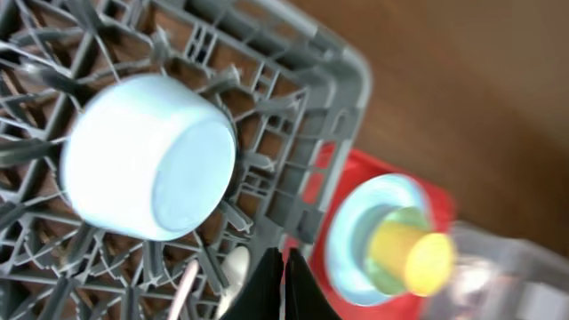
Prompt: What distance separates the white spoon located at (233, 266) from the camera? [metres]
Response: Approximately 0.287 metres.

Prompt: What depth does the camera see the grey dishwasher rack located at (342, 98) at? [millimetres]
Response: Its depth is about 269 millimetres.

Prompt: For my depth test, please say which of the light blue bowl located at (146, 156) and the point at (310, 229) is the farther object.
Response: I think the point at (310, 229).

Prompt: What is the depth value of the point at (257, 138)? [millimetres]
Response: I'd estimate 301 millimetres.

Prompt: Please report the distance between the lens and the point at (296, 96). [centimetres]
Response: Around 31.9 centimetres.

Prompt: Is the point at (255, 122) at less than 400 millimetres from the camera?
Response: yes

